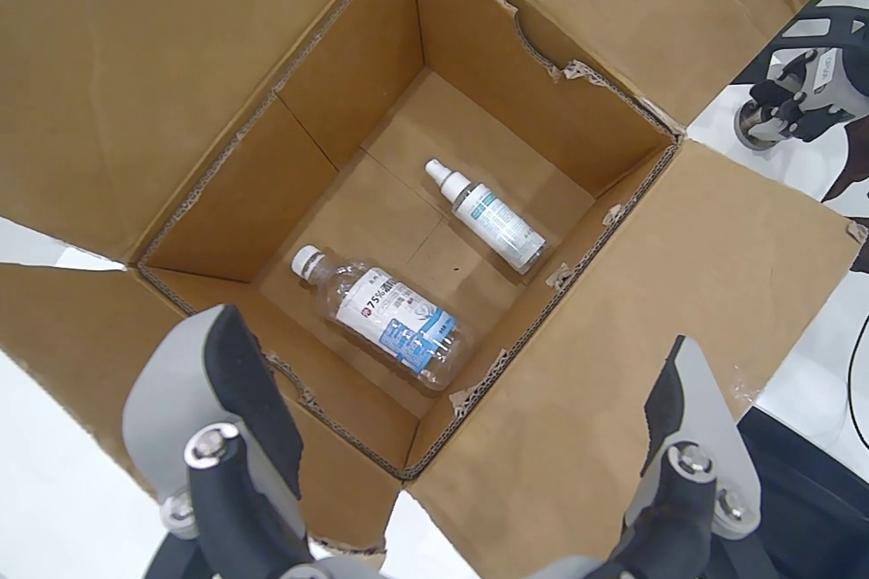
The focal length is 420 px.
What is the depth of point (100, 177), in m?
0.228
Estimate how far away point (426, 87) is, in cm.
42.3
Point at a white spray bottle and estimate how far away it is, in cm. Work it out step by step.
Position in the image: (490, 217)
Endpoints: (427, 162), (537, 261)
Apparent size = sqrt((537 - 427)^2 + (261 - 162)^2) = 148 px
True size: about 14.2 cm
Distance from the camera = focal length * true size / apparent size = 420 * 14.2 / 148 = 40.3 cm
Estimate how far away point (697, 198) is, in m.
0.258
